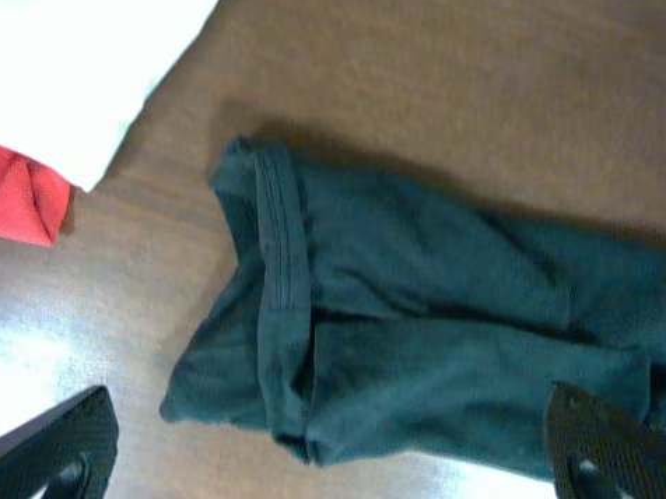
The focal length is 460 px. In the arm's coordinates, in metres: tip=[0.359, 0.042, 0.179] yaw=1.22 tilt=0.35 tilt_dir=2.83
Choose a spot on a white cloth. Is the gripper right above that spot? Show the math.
White cloth: pixel (34, 70)
Spot straight below the gripper: (335, 275)
Offset right in the image ≈ -0.145 m
Offset up in the image ≈ 0.105 m
Image right, in the arm's axes = (cos(yaw), sin(yaw)) = (cos(1.22), sin(1.22)) = (0.344, 0.939)
Image up, in the arm's axes = (-sin(yaw), cos(yaw)) = (-0.939, 0.344)
Move = offset right × image right + offset up × image up = -0.145 × (0.344, 0.939) + 0.105 × (-0.939, 0.344) = (-0.148, -0.100) m
New position = tip + move = (0.359, 0.042) + (-0.148, -0.100) = (0.211, -0.058) m
Length of the move = √((-0.148)² + (-0.100)²) = 0.179 m
Lined up (within 0.02 m)? 0.179 ≥ 0.02, so no
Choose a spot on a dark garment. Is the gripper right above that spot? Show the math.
Dark garment: pixel (407, 315)
Spot straight below the gripper: (335, 275)
Offset right in the image ≈ 0.043 m
Offset up in the image ≈ -0.025 m
Image right, in the arm's axes = (cos(yaw), sin(yaw)) = (cos(1.22), sin(1.22)) = (0.344, 0.939)
Image up, in the arm's axes = (-sin(yaw), cos(yaw)) = (-0.939, 0.344)
Move = offset right × image right + offset up × image up = 0.043 × (0.344, 0.939) + (-0.025) × (-0.939, 0.344) = (0.038, 0.032) m
New position = tip + move = (0.359, 0.042) + (0.038, 0.032) = (0.397, 0.074) m
Length of the move = √(0.038² + 0.032²) = 0.050 m
Lined up (within 0.02 m)? 0.050 ≥ 0.02, so no
